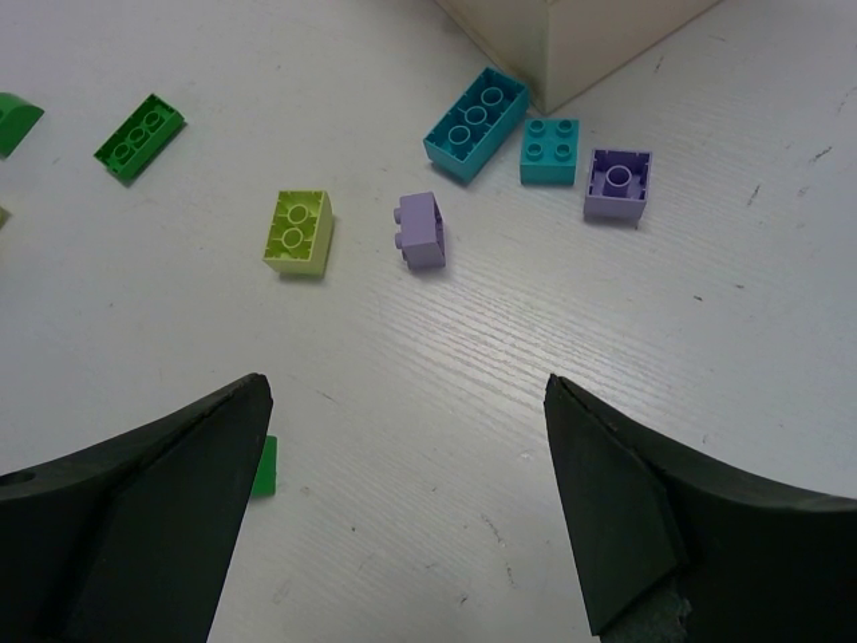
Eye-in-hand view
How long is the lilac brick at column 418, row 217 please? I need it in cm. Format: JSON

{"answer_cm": 4}

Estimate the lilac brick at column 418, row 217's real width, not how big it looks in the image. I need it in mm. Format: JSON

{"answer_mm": 26}

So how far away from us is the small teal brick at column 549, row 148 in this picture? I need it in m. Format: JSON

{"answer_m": 0.30}

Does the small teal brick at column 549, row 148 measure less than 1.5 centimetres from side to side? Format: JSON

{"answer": false}

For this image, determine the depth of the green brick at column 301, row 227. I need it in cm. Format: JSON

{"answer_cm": 32}

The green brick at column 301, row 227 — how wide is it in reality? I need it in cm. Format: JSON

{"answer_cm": 4}

